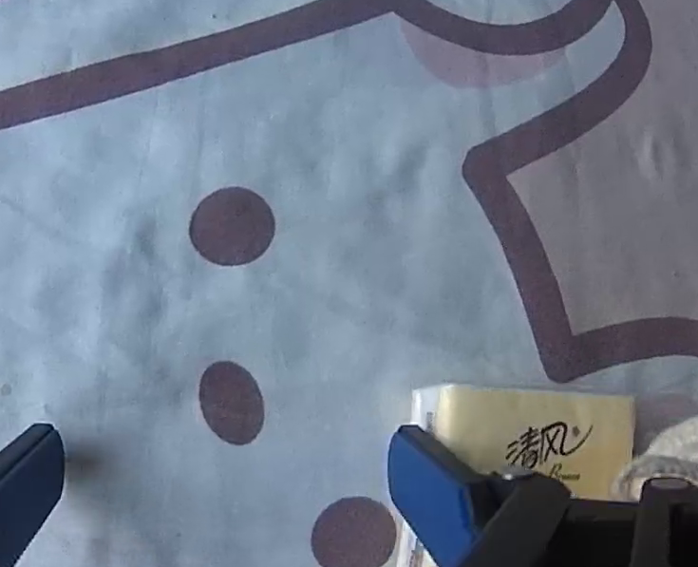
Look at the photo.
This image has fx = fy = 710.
**Depth-wise, the surface at (28, 475) or the tissue pack at (533, 437): which comes first?**
The surface at (28, 475).

**Depth-wise, the surface at (309, 75) or the surface at (273, 551): which comes first?**
The surface at (273, 551).

**What is the distance between the camera and the surface at (254, 342) in m?**
0.169 m.

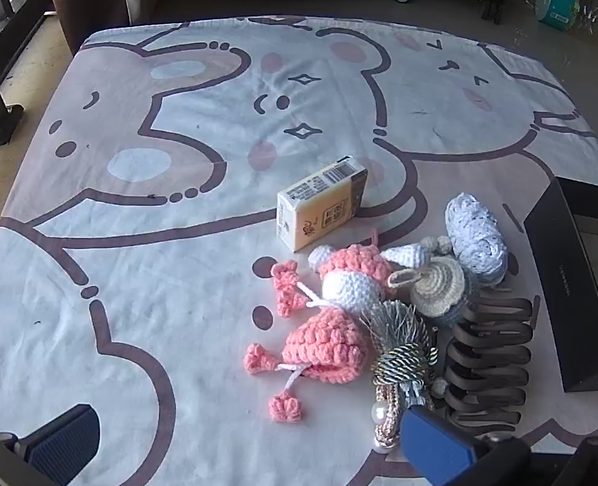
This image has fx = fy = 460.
**Depth-wise, the striped tassel at (401, 346) or the yellow carton at (320, 202): which comes first?**
The striped tassel.

**Depth-wise, the pale blue yarn ball at (478, 236) or the surface at (532, 134): which comes first?**
The pale blue yarn ball at (478, 236).

**What is the distance between the camera and the empty black box at (557, 261) in m?**
0.353 m.

